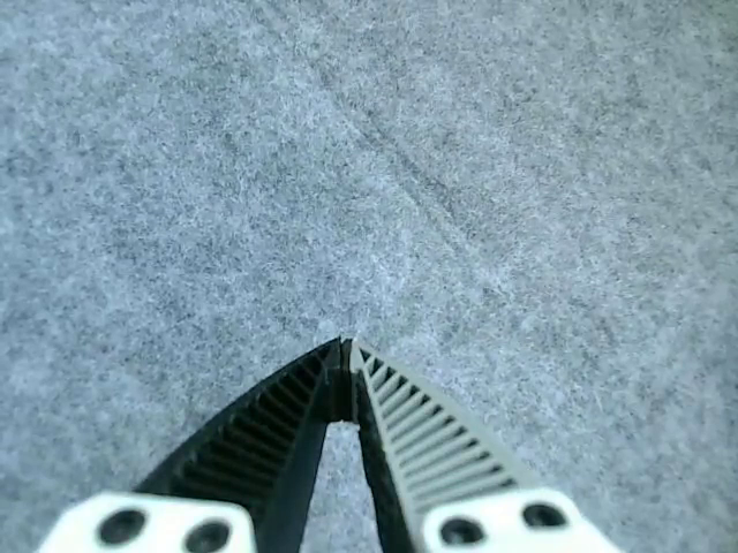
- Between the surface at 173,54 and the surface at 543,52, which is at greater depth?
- the surface at 543,52
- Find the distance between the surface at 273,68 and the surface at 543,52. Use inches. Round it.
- around 3 inches
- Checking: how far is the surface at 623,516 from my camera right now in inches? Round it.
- around 6 inches
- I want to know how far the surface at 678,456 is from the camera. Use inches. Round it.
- around 6 inches
